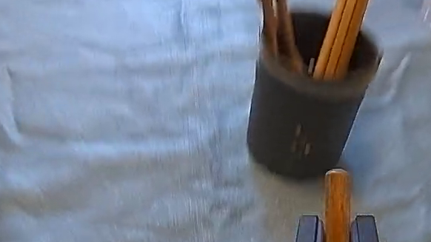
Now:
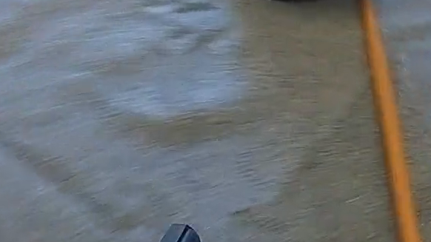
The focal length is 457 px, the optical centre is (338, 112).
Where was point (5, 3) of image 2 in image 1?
[65, 156]
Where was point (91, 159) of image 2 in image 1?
out of view
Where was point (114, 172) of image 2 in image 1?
out of view
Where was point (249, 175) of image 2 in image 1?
out of view
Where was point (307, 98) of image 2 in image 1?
out of view
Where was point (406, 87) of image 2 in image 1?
out of view
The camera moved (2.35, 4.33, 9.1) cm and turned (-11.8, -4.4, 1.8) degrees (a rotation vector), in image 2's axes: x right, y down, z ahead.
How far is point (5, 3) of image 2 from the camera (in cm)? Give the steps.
Match in image 1: (65, 156)
Lens distortion: too large to triangulate
Depth ≈ 21.7 cm
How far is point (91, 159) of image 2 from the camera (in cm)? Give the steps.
Match in image 1: out of view, so can't triangulate
Depth ≈ 16.8 cm
